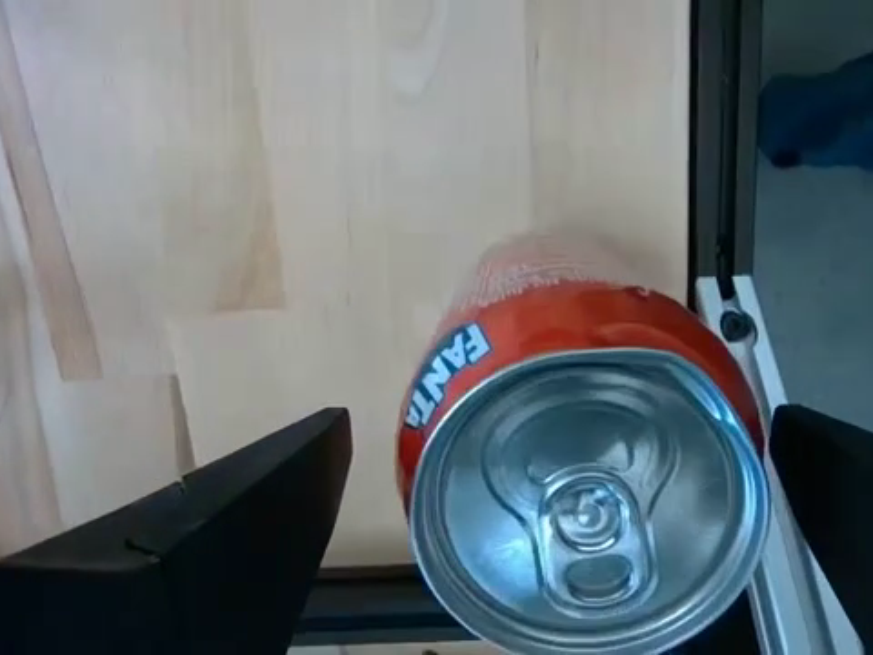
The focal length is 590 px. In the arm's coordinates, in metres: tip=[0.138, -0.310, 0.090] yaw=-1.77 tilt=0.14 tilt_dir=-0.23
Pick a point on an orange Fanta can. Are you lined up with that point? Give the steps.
Orange Fanta can: pixel (584, 492)
Going straight down, the gripper lands at: (567, 434)
Offset right in the image: about 0.000 m
Offset up in the image: about -0.001 m
Image right, in the arm's axes = (cos(yaw), sin(yaw)) = (cos(-1.77), sin(-1.77)) = (-0.198, -0.980)
Image up, in the arm's axes = (-sin(yaw), cos(yaw)) = (0.980, -0.198)
Move = offset right * image right + offset up * image up = 0.000 * (-0.198, -0.980) + (-0.001) * (0.980, -0.198) = (-0.001, 0.000) m
Goal = tip + move = (0.138, -0.310) + (-0.001, 0.000) = (0.137, -0.310) m
Distance to move = sqrt((-0.001)^2 + 0.000^2) = 0.001 m
Lined up (within 0.02 m)? 0.001 < 0.02, so yes
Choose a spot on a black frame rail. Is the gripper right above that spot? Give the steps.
Black frame rail: pixel (721, 164)
Going straight down, the gripper lands at: (567, 434)
Offset right in the image: about 0.059 m
Offset up in the image: about 0.056 m
Image right, in the arm's axes = (cos(yaw), sin(yaw)) = (cos(-1.77), sin(-1.77)) = (-0.198, -0.980)
Image up, in the arm's axes = (-sin(yaw), cos(yaw)) = (0.980, -0.198)
Move = offset right * image right + offset up * image up = 0.059 * (-0.198, -0.980) + 0.056 * (0.980, -0.198) = (0.043, -0.069) m
Goal = tip + move = (0.138, -0.310) + (0.043, -0.069) = (0.181, -0.379) m
Distance to move = sqrt(0.043^2 + (-0.069)^2) = 0.081 m
Lined up (within 0.02 m)? 0.081 >= 0.02, so no
